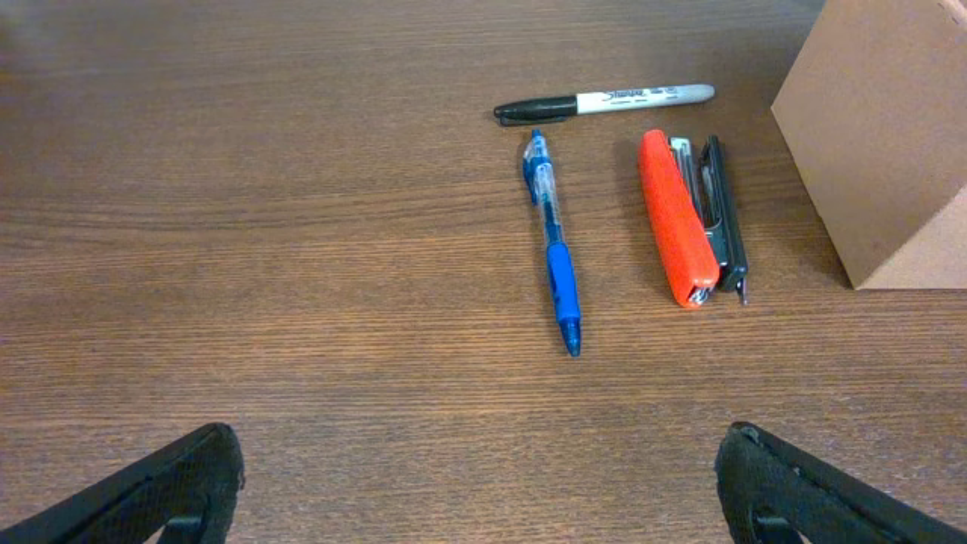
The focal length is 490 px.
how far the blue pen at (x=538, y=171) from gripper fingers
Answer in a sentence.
The blue pen at (x=538, y=171) is located 20.0 cm from the end effector's fingertips.

